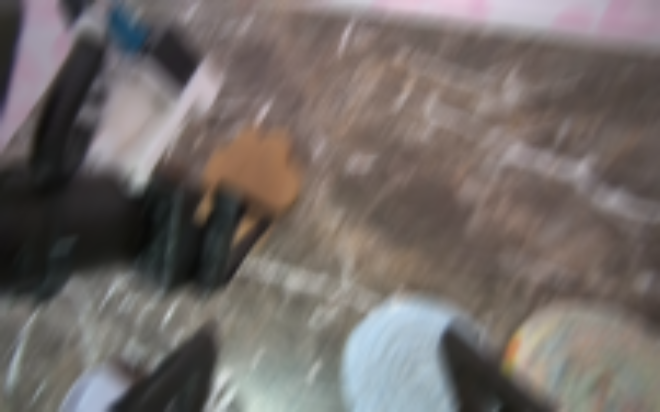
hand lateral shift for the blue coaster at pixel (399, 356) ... Right by 2.2 inches
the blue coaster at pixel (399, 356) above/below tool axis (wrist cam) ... Down by 3.4 inches
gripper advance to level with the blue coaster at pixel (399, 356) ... 1.8 inches
